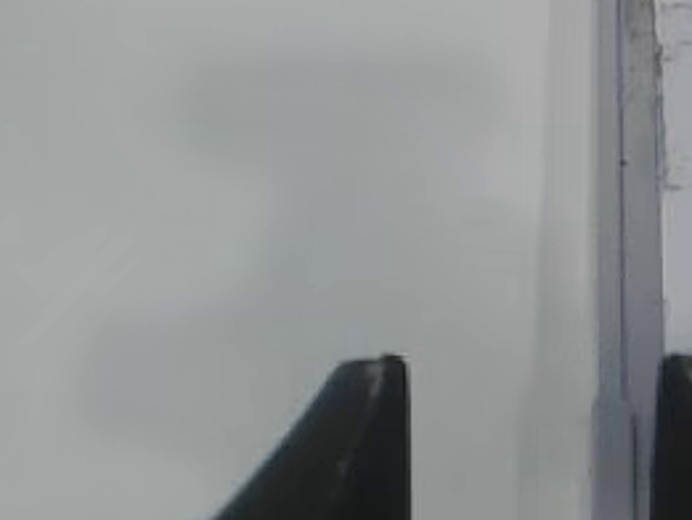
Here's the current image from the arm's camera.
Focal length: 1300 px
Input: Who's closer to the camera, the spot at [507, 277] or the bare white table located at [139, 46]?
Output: the spot at [507, 277]
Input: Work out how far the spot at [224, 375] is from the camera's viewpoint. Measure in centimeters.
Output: 36.3 centimeters
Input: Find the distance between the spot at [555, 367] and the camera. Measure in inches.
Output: 13.7 inches
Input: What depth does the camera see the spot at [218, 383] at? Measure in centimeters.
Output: 36.1 centimeters
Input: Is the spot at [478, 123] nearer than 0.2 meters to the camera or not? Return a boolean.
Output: false
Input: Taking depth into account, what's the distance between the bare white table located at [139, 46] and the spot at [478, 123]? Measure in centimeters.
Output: 11.7 centimeters
